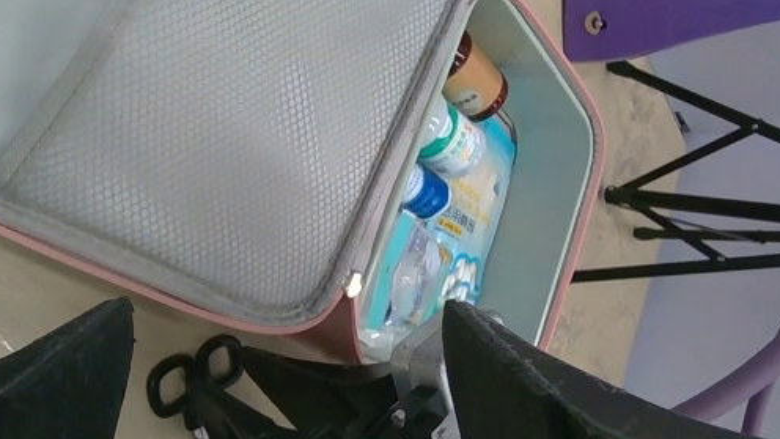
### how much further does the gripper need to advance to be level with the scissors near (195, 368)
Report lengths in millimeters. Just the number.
82

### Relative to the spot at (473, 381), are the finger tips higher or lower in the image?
higher

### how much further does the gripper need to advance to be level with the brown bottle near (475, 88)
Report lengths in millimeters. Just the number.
264

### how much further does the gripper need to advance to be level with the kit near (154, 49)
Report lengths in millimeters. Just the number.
140

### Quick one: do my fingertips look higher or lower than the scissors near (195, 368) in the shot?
higher

